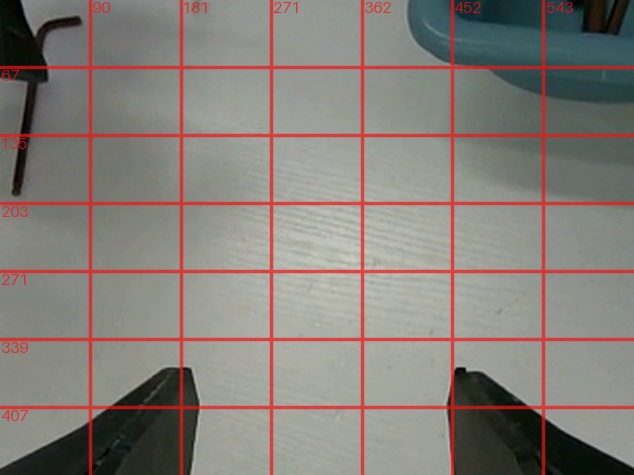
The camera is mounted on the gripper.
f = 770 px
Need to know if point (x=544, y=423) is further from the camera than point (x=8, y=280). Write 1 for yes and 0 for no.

0

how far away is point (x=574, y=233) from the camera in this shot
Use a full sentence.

The distance between the camera and point (x=574, y=233) comes out to 0.395 metres.

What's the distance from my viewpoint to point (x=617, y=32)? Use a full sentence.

The estimated depth of point (x=617, y=32) from the camera is 0.418 metres.

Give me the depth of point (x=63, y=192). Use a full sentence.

Seen from the camera, point (x=63, y=192) lies at a depth of 0.477 metres.

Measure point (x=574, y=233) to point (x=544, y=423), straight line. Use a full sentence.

Between point (x=574, y=233) and point (x=544, y=423), the distance is 0.306 metres.

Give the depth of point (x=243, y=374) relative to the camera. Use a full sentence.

The distance from the camera to point (x=243, y=374) is 0.413 metres.

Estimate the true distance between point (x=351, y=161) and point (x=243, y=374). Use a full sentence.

The 3D distance between point (x=351, y=161) and point (x=243, y=374) comes to 0.133 metres.

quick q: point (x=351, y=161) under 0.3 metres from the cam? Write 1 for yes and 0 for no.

0

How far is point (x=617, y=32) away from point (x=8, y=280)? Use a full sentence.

Point (x=617, y=32) and point (x=8, y=280) are 0.377 metres apart.

